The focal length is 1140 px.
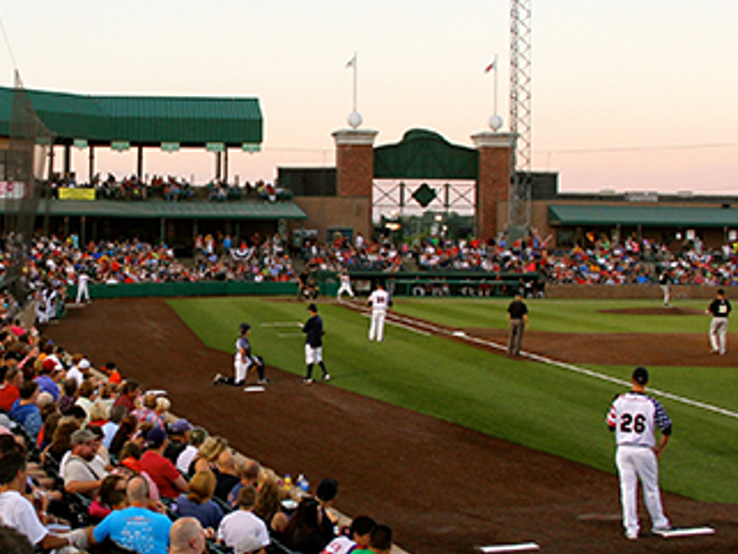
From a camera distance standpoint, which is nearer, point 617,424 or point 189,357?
point 617,424

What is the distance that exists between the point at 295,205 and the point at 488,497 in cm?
5748

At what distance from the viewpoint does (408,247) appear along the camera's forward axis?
70266 mm

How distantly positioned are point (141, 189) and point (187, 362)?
42452 millimetres

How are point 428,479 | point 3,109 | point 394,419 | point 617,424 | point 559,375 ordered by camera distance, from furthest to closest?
point 3,109 → point 559,375 → point 394,419 → point 428,479 → point 617,424

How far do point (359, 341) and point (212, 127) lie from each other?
39188 mm

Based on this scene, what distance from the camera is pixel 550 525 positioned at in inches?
568

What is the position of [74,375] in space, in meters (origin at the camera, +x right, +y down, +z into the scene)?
(-4.48, 1.51, 16.97)

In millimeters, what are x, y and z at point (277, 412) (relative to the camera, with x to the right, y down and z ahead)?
(-1796, 2634, 22138)

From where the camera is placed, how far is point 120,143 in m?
69.4

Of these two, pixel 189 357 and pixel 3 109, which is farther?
pixel 3 109

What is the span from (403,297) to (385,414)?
34.1 meters

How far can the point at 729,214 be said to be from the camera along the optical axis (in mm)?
82923

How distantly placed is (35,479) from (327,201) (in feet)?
206

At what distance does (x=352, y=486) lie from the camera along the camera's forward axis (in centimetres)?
1632

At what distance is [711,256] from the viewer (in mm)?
78973

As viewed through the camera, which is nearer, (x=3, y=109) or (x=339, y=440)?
(x=339, y=440)

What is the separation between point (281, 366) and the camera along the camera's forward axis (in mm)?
29053

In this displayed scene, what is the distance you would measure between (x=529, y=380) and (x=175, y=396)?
8299mm

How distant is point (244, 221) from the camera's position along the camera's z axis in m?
71.5

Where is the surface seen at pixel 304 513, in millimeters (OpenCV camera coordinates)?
(-588, 2134, 10305)

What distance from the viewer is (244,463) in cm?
1287

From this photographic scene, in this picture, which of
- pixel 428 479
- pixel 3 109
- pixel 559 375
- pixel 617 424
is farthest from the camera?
pixel 3 109
